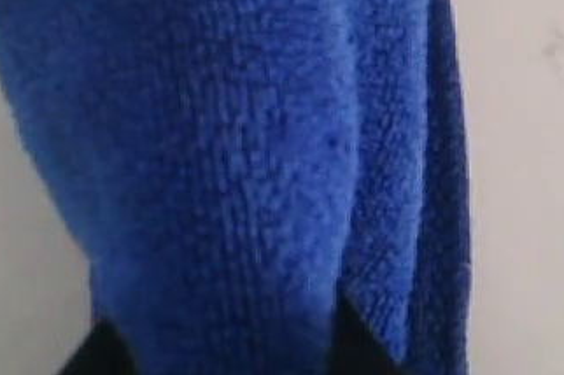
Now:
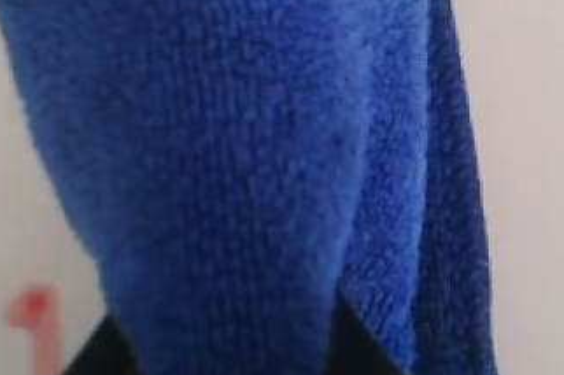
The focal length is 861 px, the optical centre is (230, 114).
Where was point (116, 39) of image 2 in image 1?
moved
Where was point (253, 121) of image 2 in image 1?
moved
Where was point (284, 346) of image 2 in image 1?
moved
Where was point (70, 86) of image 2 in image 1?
moved
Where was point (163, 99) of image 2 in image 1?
moved
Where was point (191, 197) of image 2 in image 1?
moved
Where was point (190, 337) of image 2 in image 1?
moved
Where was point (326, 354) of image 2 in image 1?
on the gripper
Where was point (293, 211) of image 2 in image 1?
moved
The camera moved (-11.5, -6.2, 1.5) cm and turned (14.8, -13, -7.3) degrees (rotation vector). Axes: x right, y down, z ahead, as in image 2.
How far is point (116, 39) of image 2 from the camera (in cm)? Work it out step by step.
Same point in image 1: it moved, so can't triangulate
Estimated depth ≈ 9.0 cm
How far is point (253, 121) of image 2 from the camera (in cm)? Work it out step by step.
Same point in image 1: it moved, so can't triangulate
Estimated depth ≈ 8.8 cm
